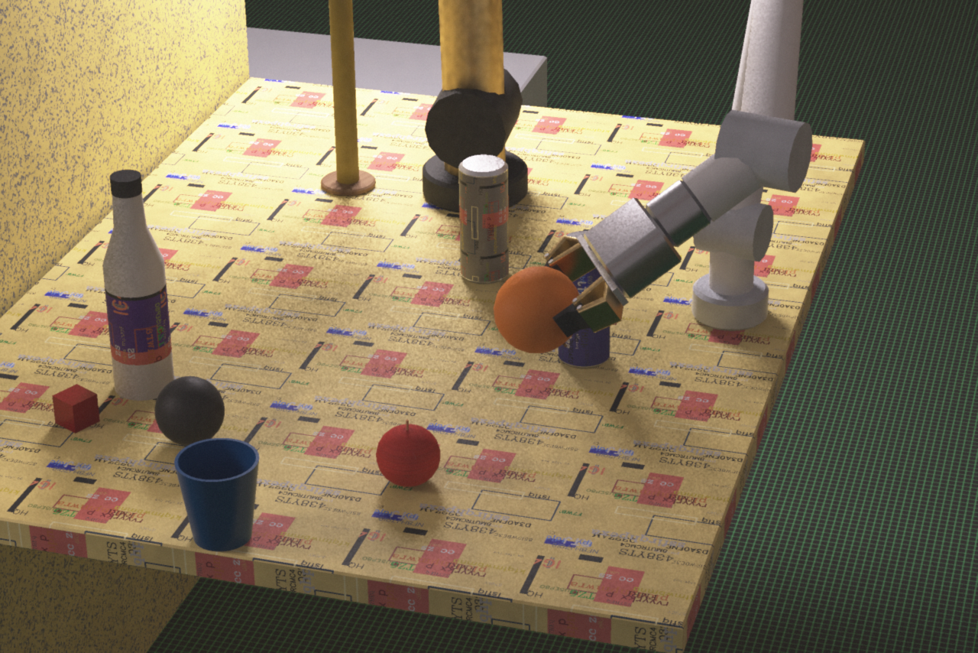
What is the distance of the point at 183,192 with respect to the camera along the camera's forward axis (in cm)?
270.6

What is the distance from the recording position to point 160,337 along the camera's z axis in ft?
7.353

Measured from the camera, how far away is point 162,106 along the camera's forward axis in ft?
9.123

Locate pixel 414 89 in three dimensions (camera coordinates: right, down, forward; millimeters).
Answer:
(-129, -409, 3929)

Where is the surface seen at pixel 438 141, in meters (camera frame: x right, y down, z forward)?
(-0.058, -0.213, 2.617)

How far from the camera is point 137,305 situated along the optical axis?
7.261ft

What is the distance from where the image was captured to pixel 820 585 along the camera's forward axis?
3068 mm

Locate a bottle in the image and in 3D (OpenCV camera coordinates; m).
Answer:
[136, 297], at (-0.343, -0.029, 2.209)

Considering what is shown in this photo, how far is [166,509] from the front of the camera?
2083 millimetres

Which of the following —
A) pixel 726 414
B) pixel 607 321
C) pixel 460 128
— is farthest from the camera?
pixel 460 128

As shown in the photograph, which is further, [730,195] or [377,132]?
[377,132]

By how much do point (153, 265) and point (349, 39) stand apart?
52.2 centimetres

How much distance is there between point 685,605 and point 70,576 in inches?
39.60

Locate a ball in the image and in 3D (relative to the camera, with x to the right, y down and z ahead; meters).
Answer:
(189, 410), at (-0.282, 0.079, 2.143)

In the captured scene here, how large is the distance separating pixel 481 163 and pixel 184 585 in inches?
35.25

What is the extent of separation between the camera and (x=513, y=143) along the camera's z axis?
2.826 meters

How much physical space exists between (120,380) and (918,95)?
106.62 inches

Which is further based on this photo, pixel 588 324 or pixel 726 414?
pixel 726 414

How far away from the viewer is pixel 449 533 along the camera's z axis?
2.043m
